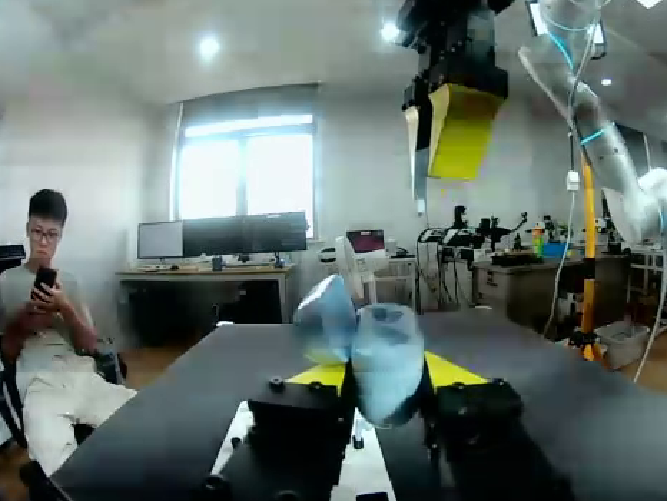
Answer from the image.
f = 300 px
Input: How far from the camera would you say the spot at pixel x=348, y=80 is?
Output: Roughly 2.69m from the viewpoint.
Input: how far is the spot at pixel x=348, y=80 from the spot at pixel x=616, y=361 in real life
Output: Around 3.19m.
Input: Report the depth value at the spot at pixel x=616, y=361.
Output: About 0.98m.
